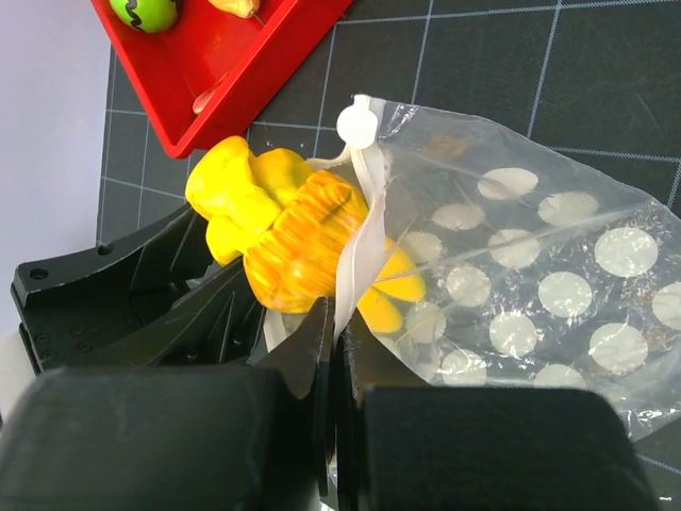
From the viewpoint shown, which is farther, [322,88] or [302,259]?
[322,88]

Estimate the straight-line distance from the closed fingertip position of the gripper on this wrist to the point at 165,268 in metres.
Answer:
0.137

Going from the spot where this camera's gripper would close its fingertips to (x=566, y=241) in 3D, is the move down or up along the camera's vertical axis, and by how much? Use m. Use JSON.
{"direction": "up", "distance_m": 0.029}

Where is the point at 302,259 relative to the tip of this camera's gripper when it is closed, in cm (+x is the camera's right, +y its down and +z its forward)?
(-1.1, -1.6, 0.2)

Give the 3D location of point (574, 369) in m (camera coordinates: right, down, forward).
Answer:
(0.181, 0.090, 0.322)

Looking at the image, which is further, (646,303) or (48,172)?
(48,172)

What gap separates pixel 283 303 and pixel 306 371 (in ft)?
0.253

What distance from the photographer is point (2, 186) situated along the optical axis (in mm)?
617

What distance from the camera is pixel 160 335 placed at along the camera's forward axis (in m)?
0.198

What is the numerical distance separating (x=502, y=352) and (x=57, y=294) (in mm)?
300

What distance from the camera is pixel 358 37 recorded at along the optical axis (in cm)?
41.8

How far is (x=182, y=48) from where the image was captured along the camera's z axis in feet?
1.810

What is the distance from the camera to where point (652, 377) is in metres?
0.305

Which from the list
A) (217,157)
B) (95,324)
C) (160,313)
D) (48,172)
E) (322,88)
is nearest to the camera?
(217,157)

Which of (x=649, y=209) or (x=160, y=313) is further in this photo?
(x=649, y=209)

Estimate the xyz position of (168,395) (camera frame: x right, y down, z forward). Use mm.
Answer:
(-14, 11, 33)

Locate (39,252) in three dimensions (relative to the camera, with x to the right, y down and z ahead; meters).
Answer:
(-0.502, -0.004, 0.685)

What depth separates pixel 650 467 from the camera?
0.307 metres

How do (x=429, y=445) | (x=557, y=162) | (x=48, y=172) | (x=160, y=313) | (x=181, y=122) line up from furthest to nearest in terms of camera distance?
(x=48, y=172) > (x=181, y=122) > (x=557, y=162) > (x=160, y=313) > (x=429, y=445)

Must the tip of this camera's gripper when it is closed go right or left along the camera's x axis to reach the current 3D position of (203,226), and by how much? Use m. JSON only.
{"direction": "left", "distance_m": 0.075}

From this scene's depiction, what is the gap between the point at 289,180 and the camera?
18.0 centimetres

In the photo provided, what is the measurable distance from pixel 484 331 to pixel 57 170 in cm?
69.7

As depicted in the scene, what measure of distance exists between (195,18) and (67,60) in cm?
25.7

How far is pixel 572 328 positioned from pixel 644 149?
141 mm

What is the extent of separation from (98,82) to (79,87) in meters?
0.030

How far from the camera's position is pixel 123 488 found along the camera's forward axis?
0.029 m

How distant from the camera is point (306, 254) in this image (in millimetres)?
152
